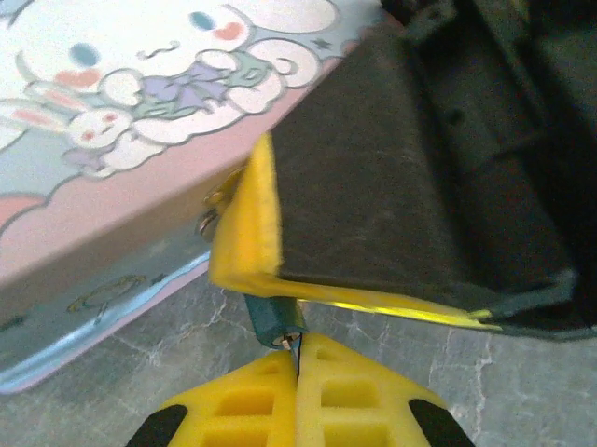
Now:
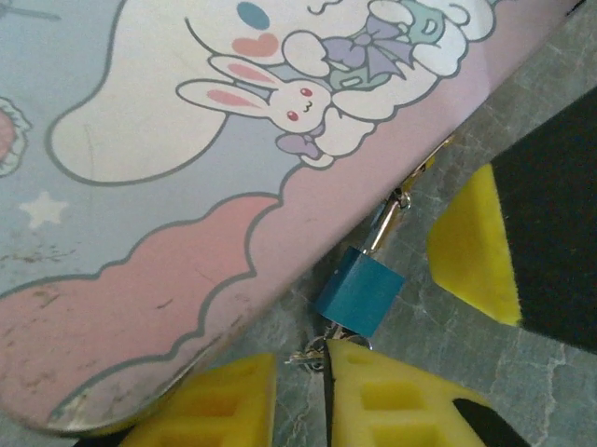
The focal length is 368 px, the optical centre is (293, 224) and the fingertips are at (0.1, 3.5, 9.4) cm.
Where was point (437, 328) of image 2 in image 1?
[371, 343]
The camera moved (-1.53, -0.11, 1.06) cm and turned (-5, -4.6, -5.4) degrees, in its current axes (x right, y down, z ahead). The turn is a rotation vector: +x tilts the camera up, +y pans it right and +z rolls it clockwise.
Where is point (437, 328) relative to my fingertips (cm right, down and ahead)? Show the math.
Match in image 1: (371, 343)
Lens distortion: small
With the camera's turn undone = (371, 343) rotated by (5, 4.6, 5.4) degrees = (390, 318)
Parallax in x = 390 - 437 = -47 px
Pixels from centre = 390 - 293 = 97 px
Depth = (focal length * move right - pixels from centre * move ahead) / parallax = (368 * (-1.53) - 97 * 1.06) / (-47) = (-563.04 - 102.82) / (-47) = -665.86 / (-47) = 14.2 cm
Right of the camera = (x - centre x) * depth / focal length = (437 - 293) * 14.2 / 368 = 5.6 cm
Down from the camera = (y - centre y) * depth / focal length = (328 - 224) * 14.2 / 368 = 4.0 cm
Offset = (right, down, depth) - fingertips = (5.6, 4.0, 14.2) - (0.1, 3.5, 9.4) = (5.5, 0.5, 4.8) cm
Between the fingers? no
